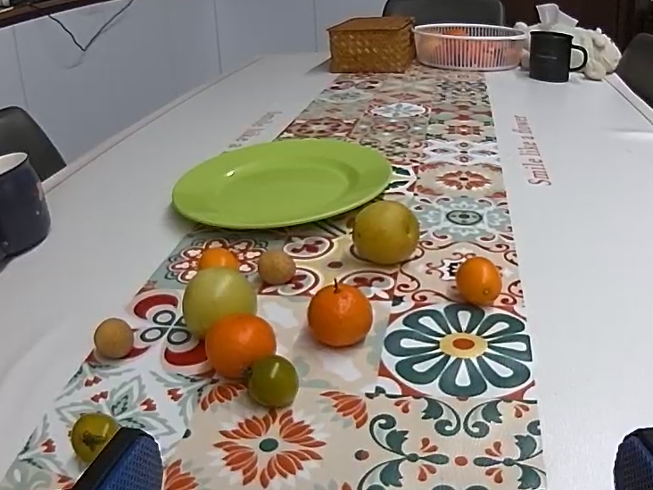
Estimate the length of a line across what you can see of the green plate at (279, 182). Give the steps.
Real size ~ 21.7 cm
Opposite edges: (172, 199), (390, 167)
Size in the image = sqrt((390 - 172)**2 + (199 - 167)**2) = 220 px
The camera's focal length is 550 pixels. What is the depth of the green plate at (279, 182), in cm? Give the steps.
Distance from the camera = focal length * real size / size in the image = 550 * 21.7 / 220 = 54.2 cm
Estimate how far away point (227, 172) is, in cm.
57.4
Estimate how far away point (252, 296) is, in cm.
34.2
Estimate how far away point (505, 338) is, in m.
0.34
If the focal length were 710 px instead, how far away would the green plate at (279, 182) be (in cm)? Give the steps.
Distance from the camera = focal length * real size / size in the image = 710 * 21.7 / 220 = 70.0 cm
